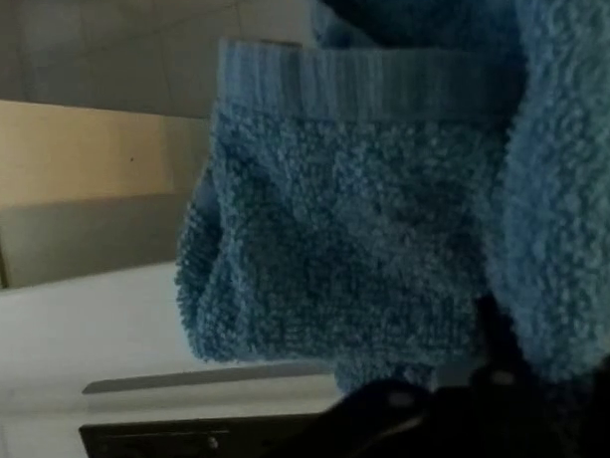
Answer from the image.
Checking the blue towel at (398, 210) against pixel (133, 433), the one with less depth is the blue towel at (398, 210).
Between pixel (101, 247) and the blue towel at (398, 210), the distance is 55.6 centimeters.
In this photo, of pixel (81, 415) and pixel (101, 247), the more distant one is pixel (101, 247).
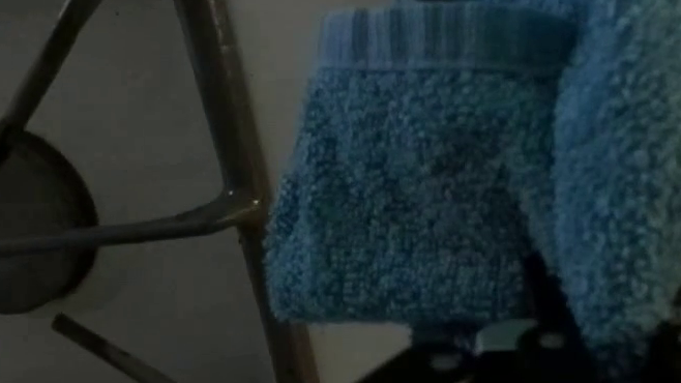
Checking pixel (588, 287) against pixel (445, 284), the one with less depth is pixel (588, 287).
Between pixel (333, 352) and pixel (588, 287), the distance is 21.5 centimeters.
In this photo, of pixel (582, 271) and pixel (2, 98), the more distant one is pixel (2, 98).
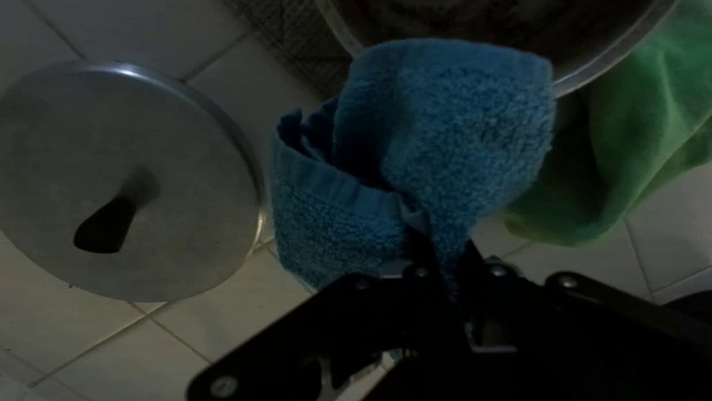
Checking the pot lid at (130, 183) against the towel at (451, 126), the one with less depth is the towel.
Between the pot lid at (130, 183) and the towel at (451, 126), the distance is 19.5 centimeters.
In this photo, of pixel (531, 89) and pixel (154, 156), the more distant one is pixel (154, 156).
